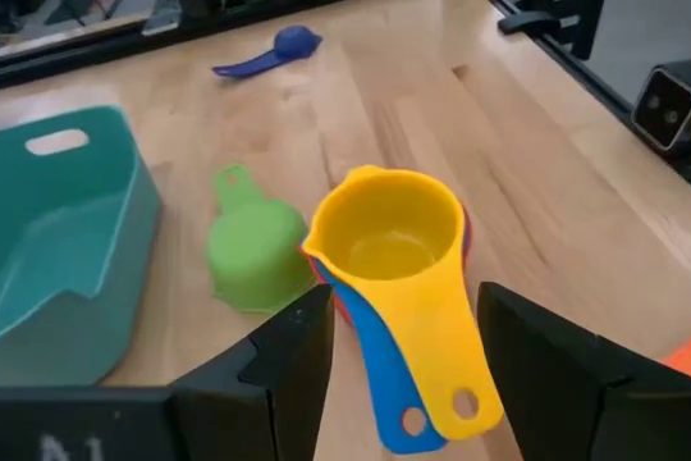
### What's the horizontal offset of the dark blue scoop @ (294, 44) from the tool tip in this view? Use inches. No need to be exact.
Left: 4 inches.

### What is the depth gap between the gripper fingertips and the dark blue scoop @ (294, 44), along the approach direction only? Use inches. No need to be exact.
17 inches.

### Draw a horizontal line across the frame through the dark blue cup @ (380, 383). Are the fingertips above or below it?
Above.

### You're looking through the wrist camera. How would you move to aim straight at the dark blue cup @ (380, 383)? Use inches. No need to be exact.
Left: 0 inches, down: 2 inches.

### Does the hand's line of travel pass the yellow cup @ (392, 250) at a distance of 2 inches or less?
Yep.

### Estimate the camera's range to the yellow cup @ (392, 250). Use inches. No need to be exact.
9 inches.

